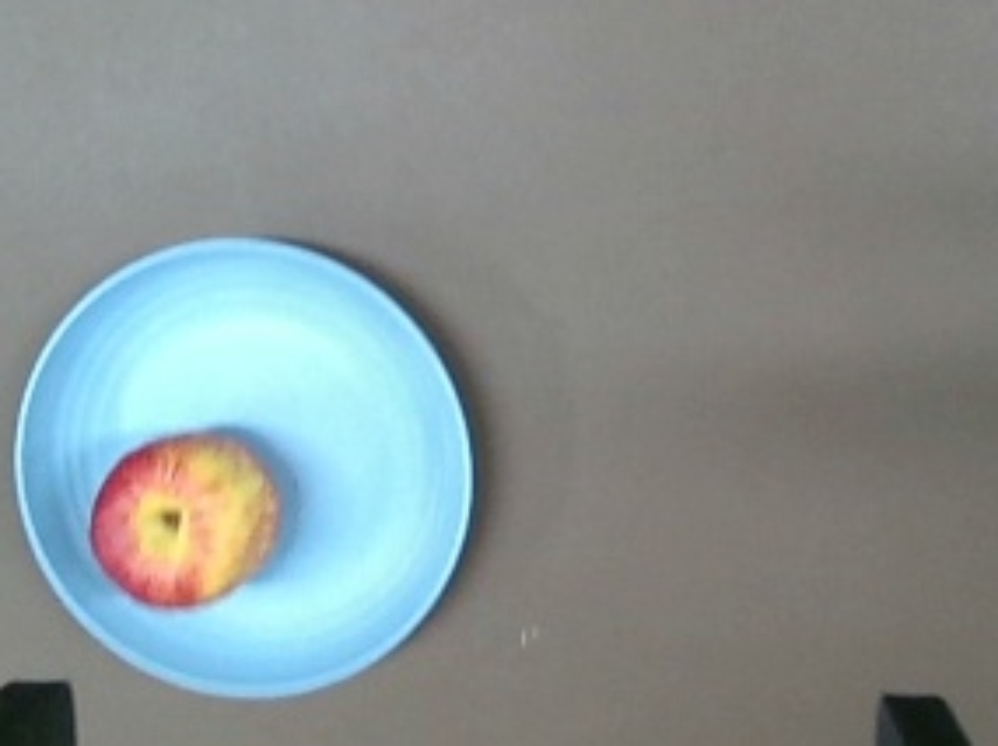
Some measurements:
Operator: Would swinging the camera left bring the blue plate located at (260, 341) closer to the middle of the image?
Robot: yes
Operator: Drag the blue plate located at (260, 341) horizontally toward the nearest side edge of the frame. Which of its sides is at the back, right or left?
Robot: right
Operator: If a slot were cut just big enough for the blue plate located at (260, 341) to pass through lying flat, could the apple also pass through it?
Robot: yes
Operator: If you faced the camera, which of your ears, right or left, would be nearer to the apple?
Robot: right
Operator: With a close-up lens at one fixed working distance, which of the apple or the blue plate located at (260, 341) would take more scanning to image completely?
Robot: the blue plate
